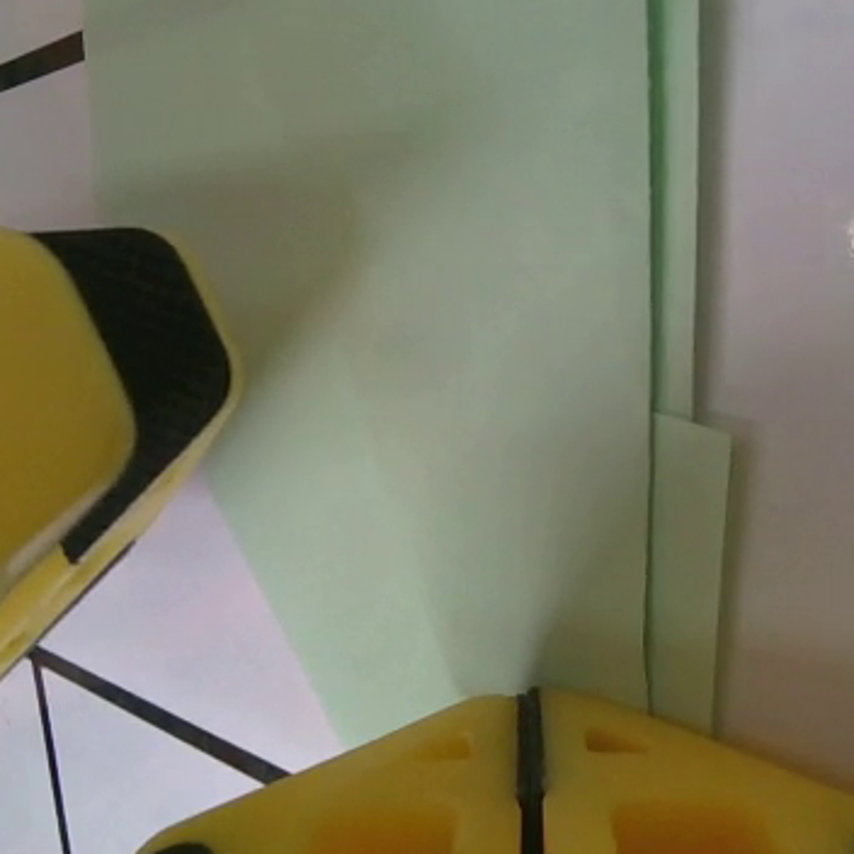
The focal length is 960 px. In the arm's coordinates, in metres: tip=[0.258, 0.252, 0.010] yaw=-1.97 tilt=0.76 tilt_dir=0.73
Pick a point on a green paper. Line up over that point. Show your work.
Green paper: pixel (690, 452)
Where the gripper would land: (549, 735)
Offset right in the image ~ 0.016 m
Offset up in the image ~ 0.032 m
Image right, in the arm's axes = (cos(yaw), sin(yaw)) = (cos(-1.97), sin(-1.97)) = (-0.389, -0.921)
Image up, in the arm's axes = (-sin(yaw), cos(yaw)) = (0.921, -0.389)
Move = offset right * image right + offset up * image up = 0.016 * (-0.389, -0.921) + 0.032 * (0.921, -0.389) = (0.023, -0.027) m
Goal = tip + move = (0.258, 0.252) + (0.023, -0.027) = (0.281, 0.225) m
Length of the move = sqrt(0.023**2 + (-0.027)**2) = 0.035 m
Lined up before moving (within 0.02 m)? 0.035 >= 0.02, so no
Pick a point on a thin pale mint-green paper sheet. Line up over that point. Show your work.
Thin pale mint-green paper sheet: pixel (372, 30)
Where the gripper would land: (549, 735)
Offset right in the image ~ -0.019 m
Offset up in the image ~ 0.069 m
Image right, in the arm's axes = (cos(yaw), sin(yaw)) = (cos(-1.97), sin(-1.97)) = (-0.389, -0.921)
Image up, in the arm's axes = (-sin(yaw), cos(yaw)) = (0.921, -0.389)
Move = offset right * image right + offset up * image up = -0.019 * (-0.389, -0.921) + 0.069 * (0.921, -0.389) = (0.071, -0.009) m
Goal = tip + move = (0.258, 0.252) + (0.071, -0.009) = (0.329, 0.243) m
Length of the move = sqrt(0.071**2 + (-0.009)**2) = 0.072 m
Lined up before moving (within 0.02 m)? 0.072 >= 0.02, so no
